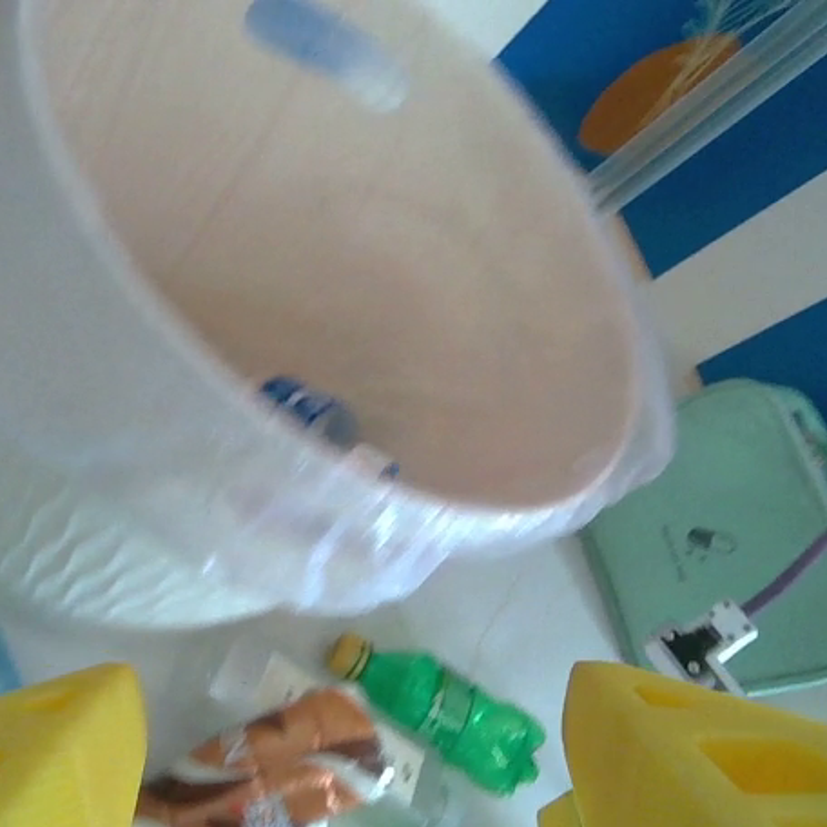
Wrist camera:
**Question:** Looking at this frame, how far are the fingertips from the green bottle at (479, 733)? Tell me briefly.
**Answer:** I estimate 43.0 centimeters.

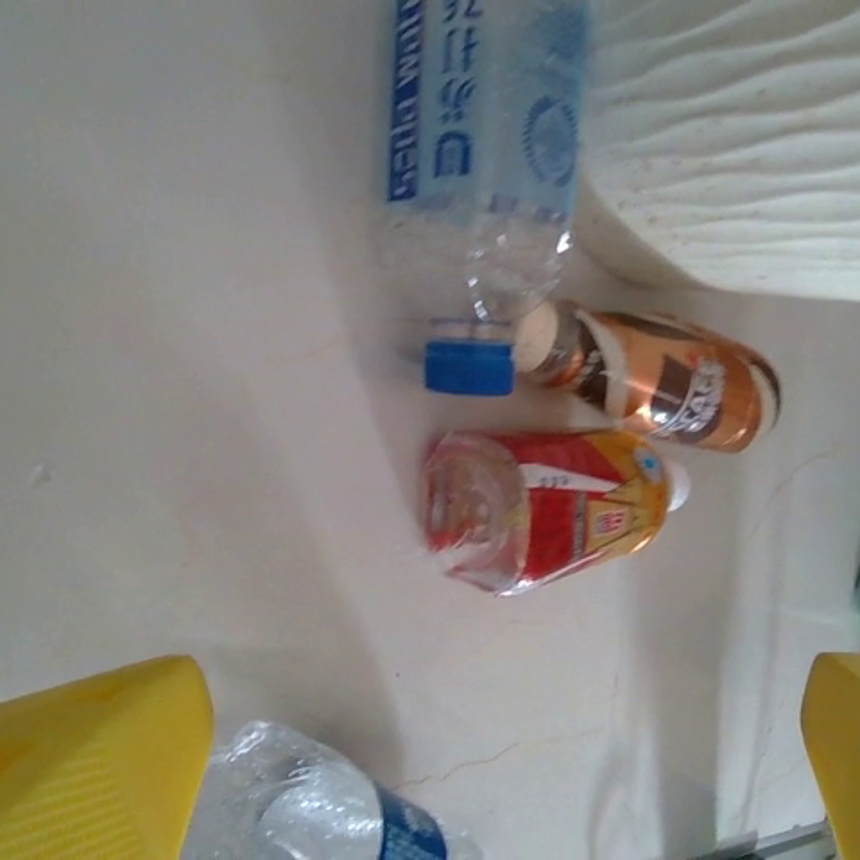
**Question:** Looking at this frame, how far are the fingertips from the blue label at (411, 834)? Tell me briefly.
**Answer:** I estimate 17.5 centimeters.

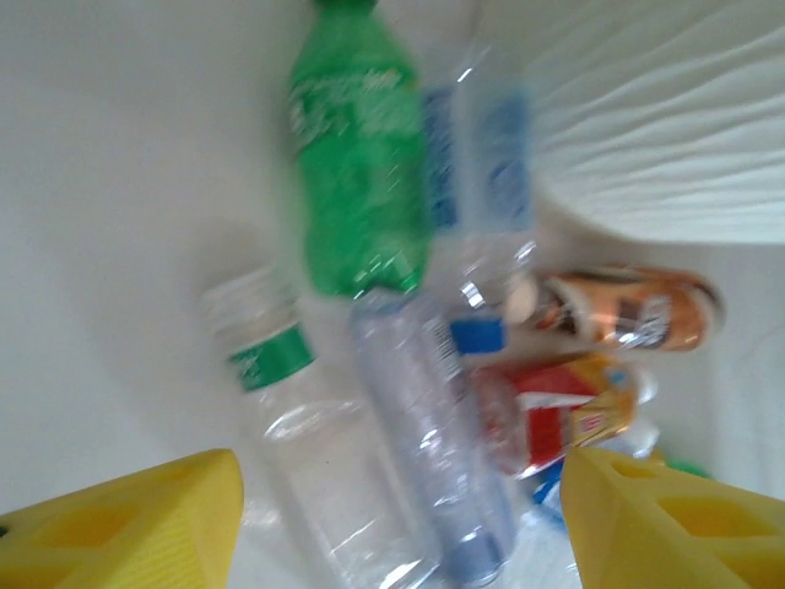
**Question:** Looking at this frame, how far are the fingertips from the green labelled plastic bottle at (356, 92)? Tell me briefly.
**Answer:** I estimate 16.3 centimeters.

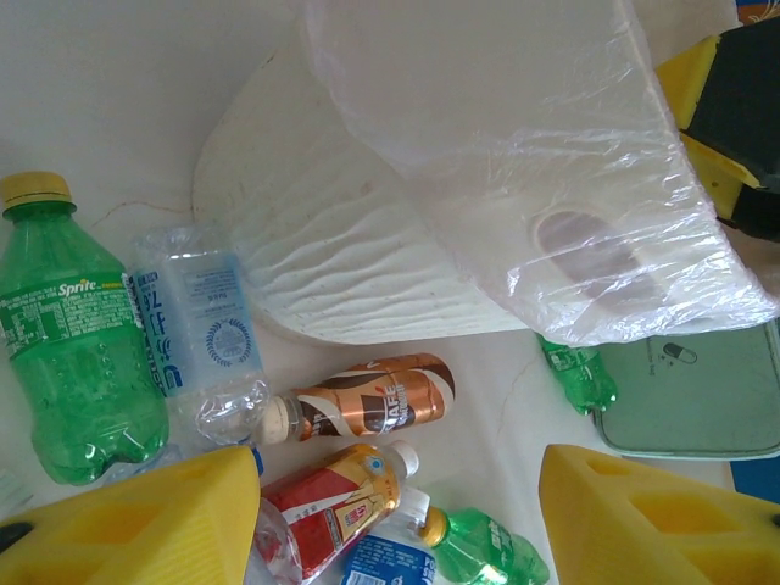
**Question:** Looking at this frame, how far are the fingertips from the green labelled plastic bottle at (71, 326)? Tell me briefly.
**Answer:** I estimate 20.6 centimeters.

